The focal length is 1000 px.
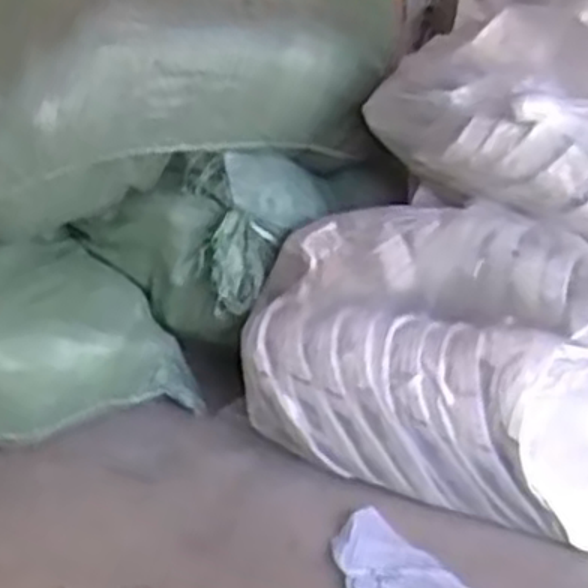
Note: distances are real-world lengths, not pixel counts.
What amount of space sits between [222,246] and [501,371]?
0.436m

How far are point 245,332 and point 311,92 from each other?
1.266 feet

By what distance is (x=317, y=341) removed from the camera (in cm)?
111.8

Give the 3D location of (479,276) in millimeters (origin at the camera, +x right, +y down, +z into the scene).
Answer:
(189, -18, 1039)

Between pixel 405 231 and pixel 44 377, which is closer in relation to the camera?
pixel 405 231

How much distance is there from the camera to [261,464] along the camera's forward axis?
1211 mm

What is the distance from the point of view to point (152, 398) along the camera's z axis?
1.345 metres

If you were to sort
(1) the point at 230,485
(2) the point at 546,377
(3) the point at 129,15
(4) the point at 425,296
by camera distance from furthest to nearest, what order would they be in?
(3) the point at 129,15
(1) the point at 230,485
(4) the point at 425,296
(2) the point at 546,377

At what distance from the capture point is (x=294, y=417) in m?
1.165

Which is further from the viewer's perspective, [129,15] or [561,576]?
[129,15]

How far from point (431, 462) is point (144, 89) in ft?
2.006

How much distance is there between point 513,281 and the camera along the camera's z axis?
3.333 feet

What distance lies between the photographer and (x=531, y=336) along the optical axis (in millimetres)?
1007

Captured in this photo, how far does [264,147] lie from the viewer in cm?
133.9

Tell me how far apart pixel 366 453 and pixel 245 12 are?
2.045 ft

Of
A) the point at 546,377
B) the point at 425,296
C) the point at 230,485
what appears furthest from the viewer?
the point at 230,485

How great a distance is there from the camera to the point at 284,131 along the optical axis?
1459 millimetres

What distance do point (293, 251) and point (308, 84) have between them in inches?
12.06

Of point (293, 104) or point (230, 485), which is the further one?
point (293, 104)

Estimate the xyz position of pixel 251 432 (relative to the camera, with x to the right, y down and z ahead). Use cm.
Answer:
(-5.4, 17.3, 125.1)

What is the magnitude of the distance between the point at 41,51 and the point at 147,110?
0.176 meters

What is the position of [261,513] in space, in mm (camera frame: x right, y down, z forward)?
(-37, 252, 1154)

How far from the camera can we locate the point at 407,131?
46.66 inches
